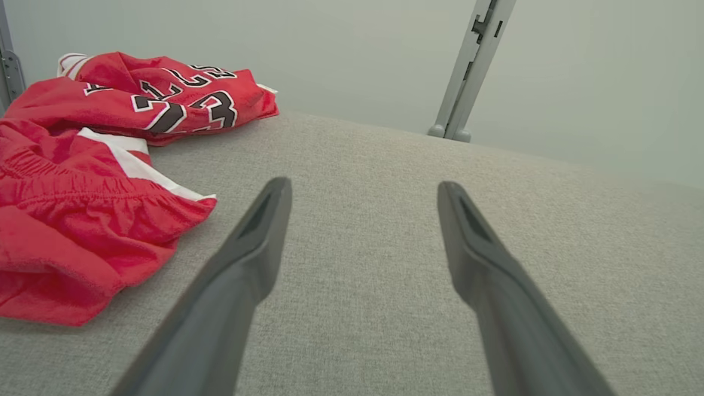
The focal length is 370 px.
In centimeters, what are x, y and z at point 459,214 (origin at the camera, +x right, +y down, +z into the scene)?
(2.7, 0.4, 9.3)

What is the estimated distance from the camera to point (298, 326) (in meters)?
0.234

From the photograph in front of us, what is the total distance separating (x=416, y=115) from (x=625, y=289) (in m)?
0.654

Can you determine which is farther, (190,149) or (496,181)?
(496,181)

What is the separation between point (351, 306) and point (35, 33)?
97.3 cm

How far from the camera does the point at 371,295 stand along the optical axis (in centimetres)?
26.2

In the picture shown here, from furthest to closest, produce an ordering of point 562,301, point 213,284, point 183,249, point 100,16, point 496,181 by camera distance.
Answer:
point 100,16, point 496,181, point 562,301, point 183,249, point 213,284

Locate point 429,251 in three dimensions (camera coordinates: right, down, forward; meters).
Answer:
(0.064, 0.043, 0.306)

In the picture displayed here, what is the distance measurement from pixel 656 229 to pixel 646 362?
0.221m

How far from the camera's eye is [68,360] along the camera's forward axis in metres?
0.194

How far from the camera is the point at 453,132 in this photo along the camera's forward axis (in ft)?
3.032

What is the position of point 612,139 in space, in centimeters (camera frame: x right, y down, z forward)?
(67.4, -15.1, 92.6)

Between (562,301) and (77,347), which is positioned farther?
(562,301)

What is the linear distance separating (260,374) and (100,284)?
0.098 meters

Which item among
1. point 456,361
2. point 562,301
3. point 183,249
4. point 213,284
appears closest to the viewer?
point 213,284

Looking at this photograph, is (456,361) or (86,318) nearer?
(86,318)

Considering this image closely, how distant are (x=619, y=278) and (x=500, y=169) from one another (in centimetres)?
18.2

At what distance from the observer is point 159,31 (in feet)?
2.519

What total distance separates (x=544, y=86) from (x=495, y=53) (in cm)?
15.4

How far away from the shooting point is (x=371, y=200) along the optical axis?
346mm

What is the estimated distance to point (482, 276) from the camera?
8.1 cm

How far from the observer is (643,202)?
478 mm

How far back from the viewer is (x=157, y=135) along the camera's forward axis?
341 millimetres
